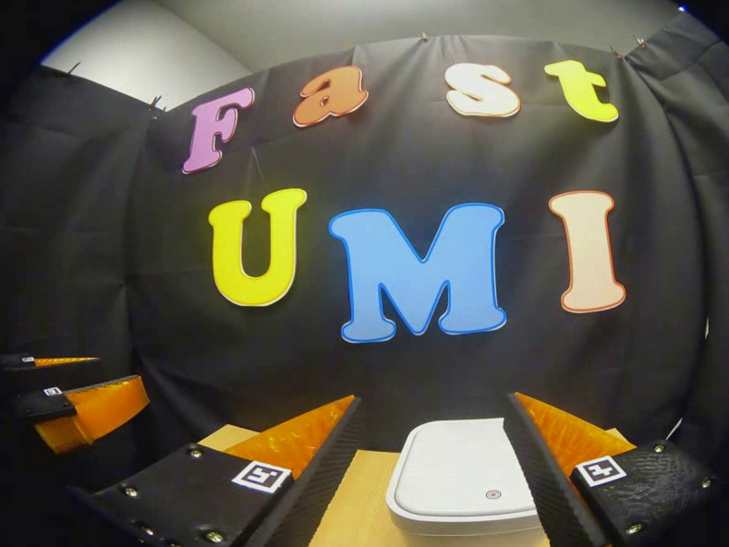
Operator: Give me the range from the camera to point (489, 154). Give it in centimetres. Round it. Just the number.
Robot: 54
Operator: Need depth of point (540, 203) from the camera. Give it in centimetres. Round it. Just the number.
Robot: 51
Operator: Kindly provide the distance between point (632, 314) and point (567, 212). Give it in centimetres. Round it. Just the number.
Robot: 31
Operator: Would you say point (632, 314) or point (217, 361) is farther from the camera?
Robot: point (217, 361)
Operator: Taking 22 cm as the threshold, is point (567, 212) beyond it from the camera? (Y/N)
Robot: Y.
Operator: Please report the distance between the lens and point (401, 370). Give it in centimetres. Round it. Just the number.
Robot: 57
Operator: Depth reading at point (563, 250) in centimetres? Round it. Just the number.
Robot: 50
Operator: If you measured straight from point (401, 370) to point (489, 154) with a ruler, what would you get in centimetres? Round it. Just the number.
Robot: 54
